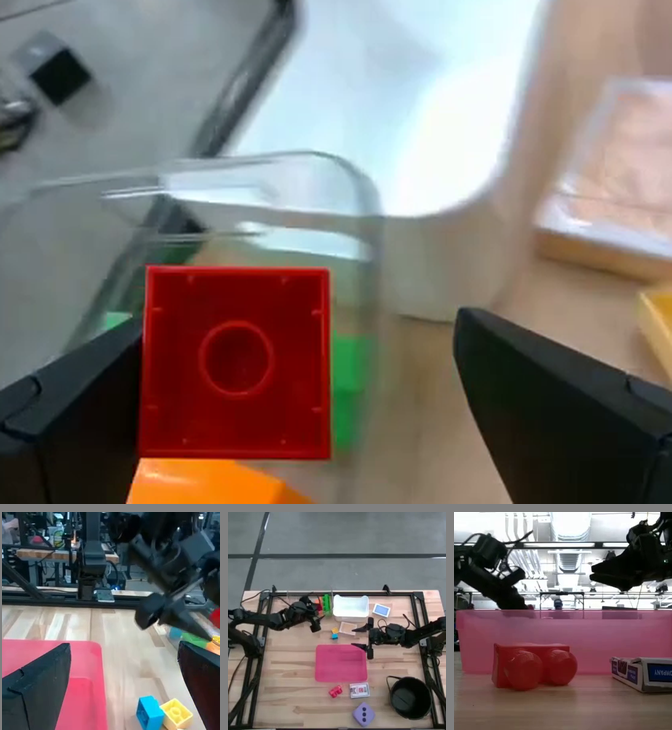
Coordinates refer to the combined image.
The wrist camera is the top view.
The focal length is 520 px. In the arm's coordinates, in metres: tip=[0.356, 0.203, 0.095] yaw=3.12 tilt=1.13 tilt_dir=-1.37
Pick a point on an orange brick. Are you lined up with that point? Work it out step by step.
Orange brick: at (213, 495)
Going straight down, the gripper lands at: (427, 480)
Gap right in the image ≈ -0.065 m
Gap up in the image ≈ -0.007 m
Image right, in the arm's axes = (cos(yaw), sin(yaw)) = (cos(3.12), sin(3.12)) = (-1.000, 0.022)
Image up, in the arm's axes = (-sin(yaw), cos(yaw)) = (-0.022, -1.000)
Move = gap right * image right + gap up * image up = -0.065 * (-1.000, 0.022) + (-0.007) * (-0.022, -1.000) = (0.065, 0.006) m
Target = tip + move = (0.356, 0.203) + (0.065, 0.006) = (0.421, 0.209) m
Distance to move = sqrt(0.065^2 + 0.006^2) = 0.065 m
Lined up (within 0.02 m)? 0.065 >= 0.02, so no
